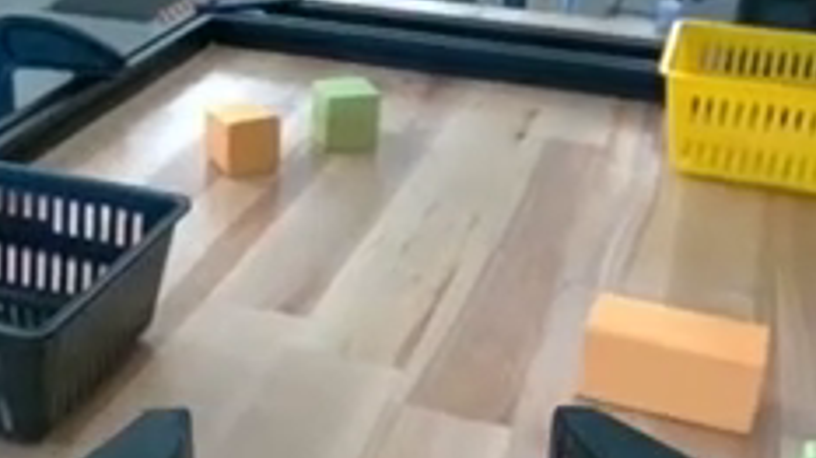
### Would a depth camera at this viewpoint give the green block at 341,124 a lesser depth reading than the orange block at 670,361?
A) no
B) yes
A)

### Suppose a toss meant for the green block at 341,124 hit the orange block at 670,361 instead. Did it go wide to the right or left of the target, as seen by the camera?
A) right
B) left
A)

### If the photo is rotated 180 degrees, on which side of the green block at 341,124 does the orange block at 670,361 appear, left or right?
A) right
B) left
B)

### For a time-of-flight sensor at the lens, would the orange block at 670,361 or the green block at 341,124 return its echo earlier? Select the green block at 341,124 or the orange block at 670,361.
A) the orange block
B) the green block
A)

